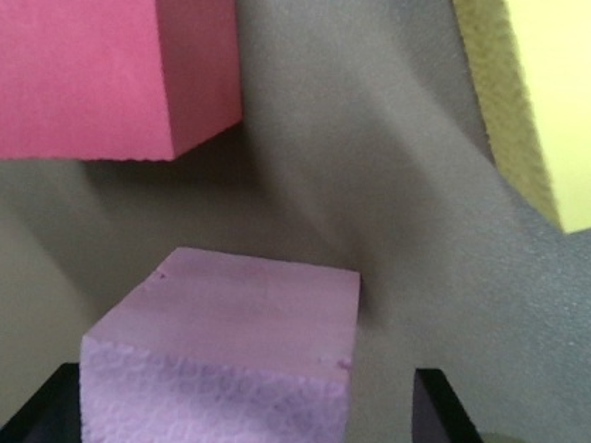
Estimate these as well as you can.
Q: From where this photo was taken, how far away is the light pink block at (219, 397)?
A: It's about 0.119 m away.
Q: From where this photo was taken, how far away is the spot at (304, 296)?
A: It's about 0.154 m away.
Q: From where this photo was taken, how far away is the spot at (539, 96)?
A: It's about 0.098 m away.
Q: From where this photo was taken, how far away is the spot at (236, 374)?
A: It's about 0.117 m away.
